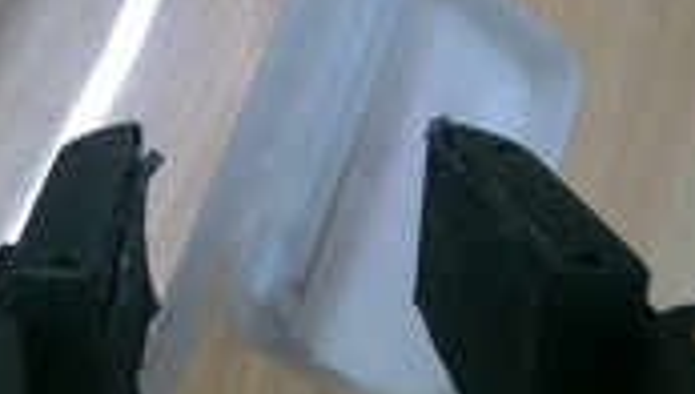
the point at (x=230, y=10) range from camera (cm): 21.9
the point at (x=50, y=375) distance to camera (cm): 7.0
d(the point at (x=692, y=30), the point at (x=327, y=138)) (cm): 17.9
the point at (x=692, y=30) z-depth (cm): 24.2
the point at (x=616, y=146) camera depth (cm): 22.8
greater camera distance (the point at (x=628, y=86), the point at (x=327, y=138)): point at (x=628, y=86)
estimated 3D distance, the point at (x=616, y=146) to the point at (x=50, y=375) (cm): 18.3
